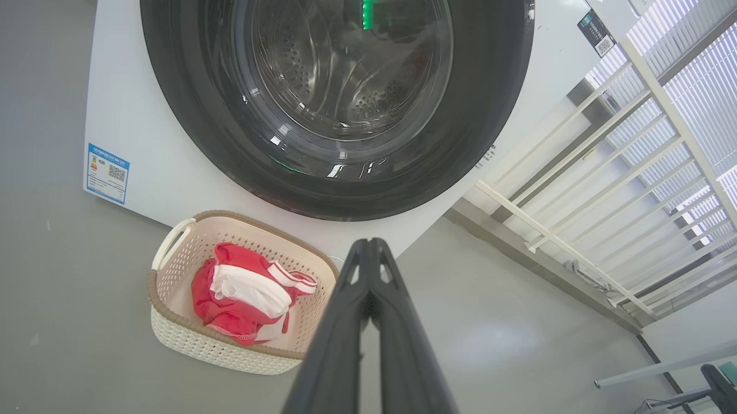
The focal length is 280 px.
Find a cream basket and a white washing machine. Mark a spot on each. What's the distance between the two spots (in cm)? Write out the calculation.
Cream basket: pixel (213, 227), depth ≈ 51.7 cm
White washing machine: pixel (306, 114), depth ≈ 47.5 cm
Gap across the image ≈ 26.6 cm
Depth gap = 51.7 − 47.5 = 4.2 cm
Total distance = √(gap across the image² + depth gap²) = √(26.6² + 4.2²) = 26.9 cm
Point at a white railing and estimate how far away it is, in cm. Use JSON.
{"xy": [633, 262], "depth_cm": 210.7}
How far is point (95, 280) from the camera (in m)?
0.451
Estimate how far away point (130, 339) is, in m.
0.429
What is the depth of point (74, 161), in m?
0.553
